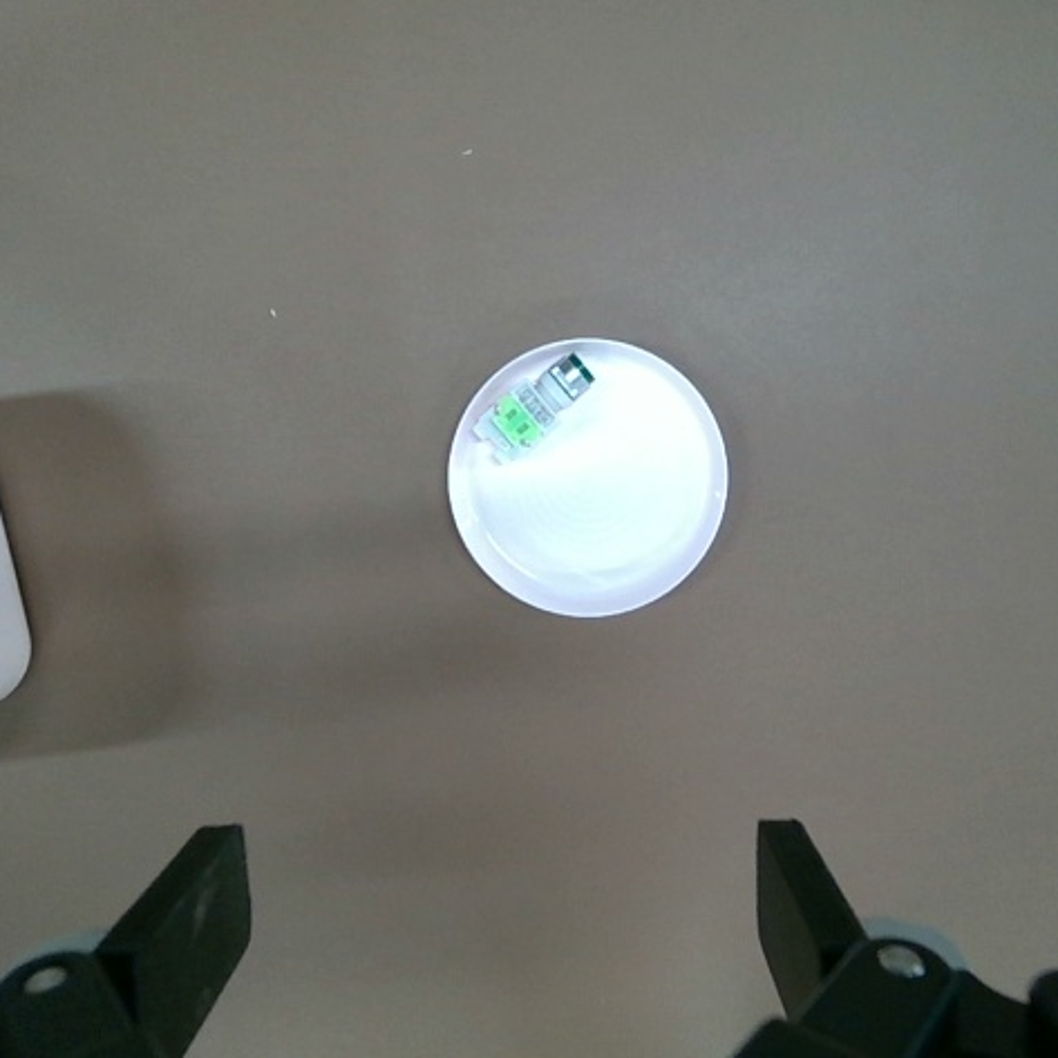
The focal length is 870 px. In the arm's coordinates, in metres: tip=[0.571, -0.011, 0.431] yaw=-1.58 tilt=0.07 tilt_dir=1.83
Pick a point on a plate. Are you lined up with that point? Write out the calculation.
Plate: pixel (587, 526)
Going straight down, the gripper lands at: (580, 527)
Gap right in the picture ≈ 0.004 m
Gap up in the picture ≈ 0.000 m
Picture right, in the arm's axes = (cos(yaw), sin(yaw)) = (cos(-1.58), sin(-1.58)) = (-0.009, -1.000)
Picture up, in the arm's axes = (-sin(yaw), cos(yaw)) = (1.000, -0.009)
Move = gap right × picture right + gap up × picture up = 0.004 × (-0.009, -1.000) + 0.000 × (1.000, -0.009) = (0.000, -0.004) m
Goal = tip + move = (0.571, -0.011) + (0.000, -0.004) = (0.571, -0.015) m
Length of the move = √(0.000² + (-0.004)²) = 0.004 m
Lined up (within 0.02 m)? 0.004 < 0.02, so yes
